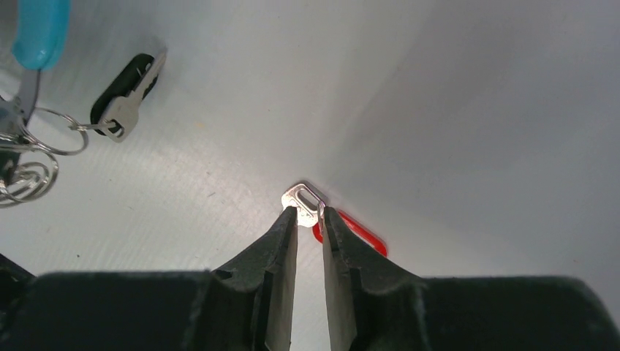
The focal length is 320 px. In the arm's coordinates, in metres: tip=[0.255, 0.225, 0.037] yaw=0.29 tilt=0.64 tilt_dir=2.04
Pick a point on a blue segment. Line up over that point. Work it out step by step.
Blue segment: pixel (42, 14)
Spot straight below the gripper: (316, 190)
Offset right in the image ≈ -0.086 m
Offset up in the image ≈ 0.080 m
Image right, in the arm's axes = (cos(yaw), sin(yaw)) = (cos(0.29), sin(0.29)) = (0.958, 0.286)
Image up, in the arm's axes = (-sin(yaw), cos(yaw)) = (-0.286, 0.958)
Move = offset right * image right + offset up * image up = -0.086 * (0.958, 0.286) + 0.080 * (-0.286, 0.958) = (-0.105, 0.052) m
New position = tip + move = (0.255, 0.225) + (-0.105, 0.052) = (0.150, 0.277) m
Distance to move = sqrt((-0.105)^2 + 0.052^2) = 0.117 m
Lined up to begin with (within 0.02 m)? 0.117 >= 0.02, so no
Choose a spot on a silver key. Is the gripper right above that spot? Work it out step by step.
Silver key: pixel (121, 111)
Spot straight below the gripper: (316, 190)
Offset right in the image ≈ -0.093 m
Offset up in the image ≈ 0.045 m
Image right, in the arm's axes = (cos(yaw), sin(yaw)) = (cos(0.29), sin(0.29)) = (0.958, 0.286)
Image up, in the arm's axes = (-sin(yaw), cos(yaw)) = (-0.286, 0.958)
Move = offset right * image right + offset up * image up = -0.093 * (0.958, 0.286) + 0.045 * (-0.286, 0.958) = (-0.102, 0.017) m
New position = tip + move = (0.255, 0.225) + (-0.102, 0.017) = (0.153, 0.242) m
Distance to move = sqrt((-0.102)^2 + 0.017^2) = 0.103 m
Lined up (within 0.02 m)? 0.103 >= 0.02, so no
